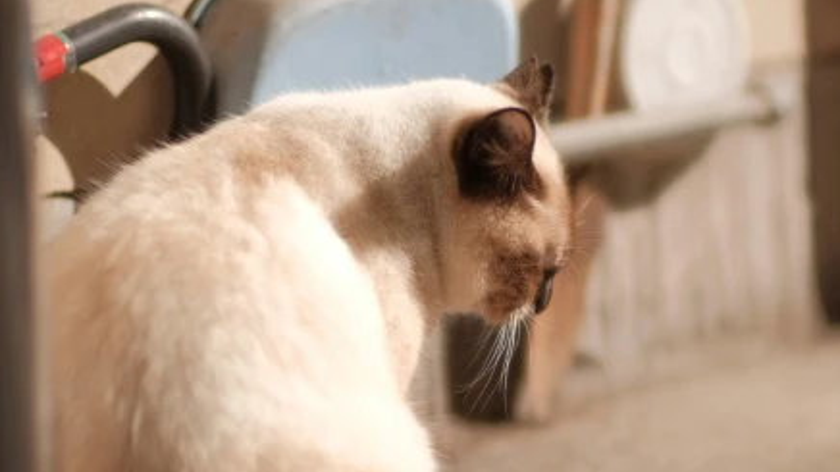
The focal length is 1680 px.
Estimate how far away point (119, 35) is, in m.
2.414
